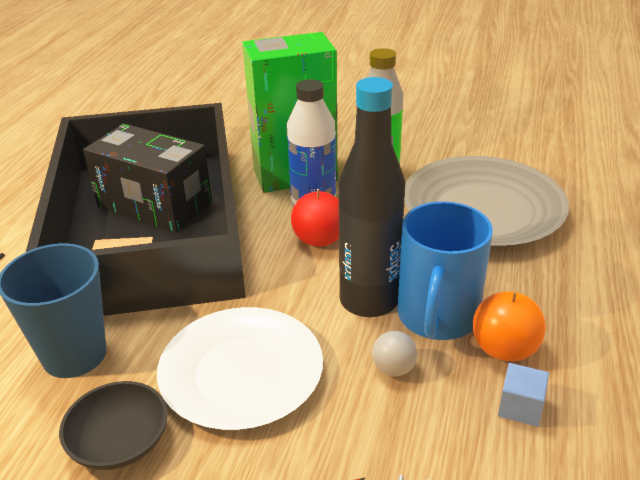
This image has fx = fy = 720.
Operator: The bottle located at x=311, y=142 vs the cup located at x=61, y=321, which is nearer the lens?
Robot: The cup.
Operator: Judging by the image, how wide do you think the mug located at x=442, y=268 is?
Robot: 7.6 centimetres.
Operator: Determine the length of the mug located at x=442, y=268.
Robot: 13.0 centimetres.
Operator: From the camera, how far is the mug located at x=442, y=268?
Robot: 61.9 centimetres.
